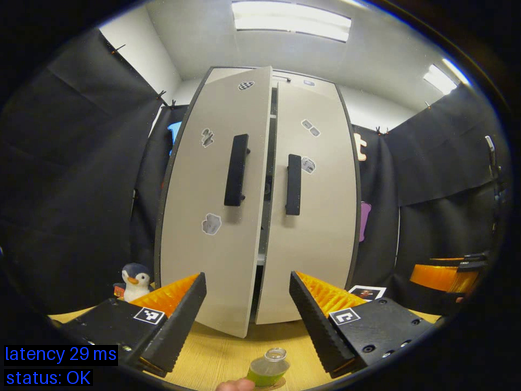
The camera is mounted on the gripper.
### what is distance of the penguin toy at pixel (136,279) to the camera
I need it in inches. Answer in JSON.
{"answer_in": 16.4}

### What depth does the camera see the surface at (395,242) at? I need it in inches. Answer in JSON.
{"answer_in": 39.4}

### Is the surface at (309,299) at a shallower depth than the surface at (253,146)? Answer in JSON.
{"answer": true}

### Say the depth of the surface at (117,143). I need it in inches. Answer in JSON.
{"answer_in": 28.4}

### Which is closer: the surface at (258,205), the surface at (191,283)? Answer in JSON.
{"answer": "surface at (191,283)"}

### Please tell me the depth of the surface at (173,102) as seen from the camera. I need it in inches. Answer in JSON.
{"answer_in": 49.2}

